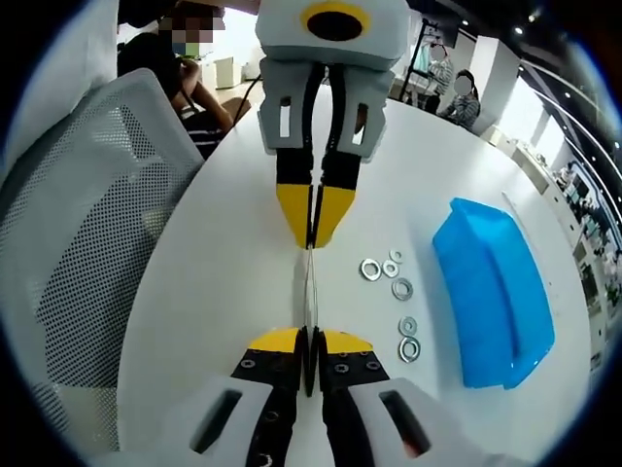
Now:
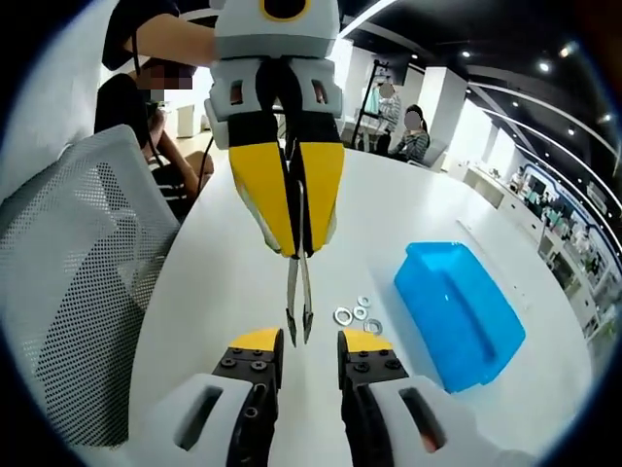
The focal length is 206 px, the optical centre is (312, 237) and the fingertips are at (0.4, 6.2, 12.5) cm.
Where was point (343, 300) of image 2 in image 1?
[373, 253]
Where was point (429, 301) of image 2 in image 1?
[466, 272]
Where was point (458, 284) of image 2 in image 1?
[498, 262]
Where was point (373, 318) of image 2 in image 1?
[404, 278]
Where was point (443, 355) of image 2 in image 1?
[472, 339]
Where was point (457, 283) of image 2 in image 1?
[498, 260]
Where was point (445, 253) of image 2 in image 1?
[491, 221]
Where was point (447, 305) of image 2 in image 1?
[484, 283]
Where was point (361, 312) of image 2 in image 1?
[391, 268]
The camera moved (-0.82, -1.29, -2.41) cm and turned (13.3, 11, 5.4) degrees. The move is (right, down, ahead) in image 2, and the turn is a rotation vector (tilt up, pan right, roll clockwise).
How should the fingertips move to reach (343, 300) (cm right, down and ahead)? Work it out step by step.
Match in image 1: (373, 253)
Lens distortion: small
With the camera's turn undone = (373, 253) rotated by (-13.3, -11, -5.4) degrees = (337, 297)
Parallax in x = 337 - 343 = -6 px, too small to triangulate
Depth by eye ≈ 19.6 cm
Right of the camera ≈ 3.1 cm
Down from the camera ≈ 6.2 cm
From the fingertips = (right, down, depth) - fingertips = (3.1, 6.2, 19.6) - (0.4, 6.2, 12.5) = (2.7, 0.0, 7.1) cm
Between the fingers? no
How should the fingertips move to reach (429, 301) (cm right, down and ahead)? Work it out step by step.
Match in image 1: (466, 272)
Lens distortion: too large to triangulate
Depth by eye ≈ 16.8 cm
Right of the camera ≈ 11.3 cm
Down from the camera ≈ 6.1 cm
From the fingertips = (right, down, depth) - fingertips = (11.3, 6.1, 16.8) - (0.4, 6.2, 12.5) = (10.9, -0.1, 4.3) cm
Between the fingers? no
